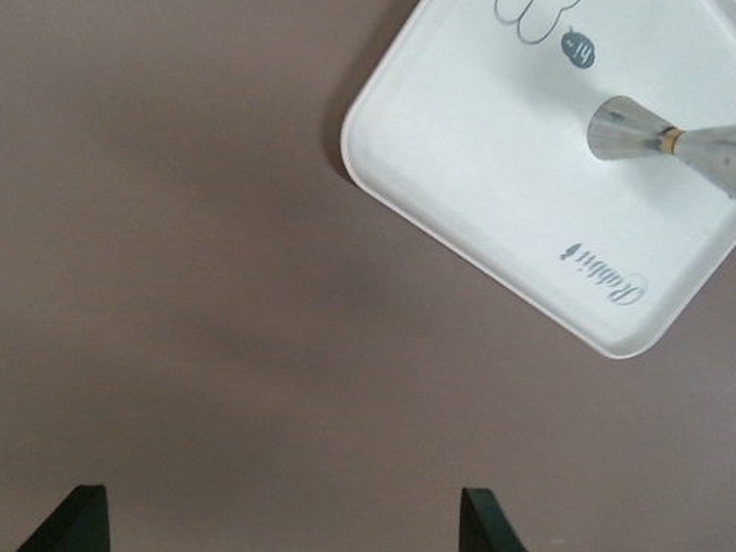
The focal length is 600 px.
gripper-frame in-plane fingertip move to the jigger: right by 20.9 cm, up by 12.5 cm
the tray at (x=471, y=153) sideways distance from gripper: right by 10.2 cm
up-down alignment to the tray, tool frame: up by 13.3 cm
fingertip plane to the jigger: 15.7 cm
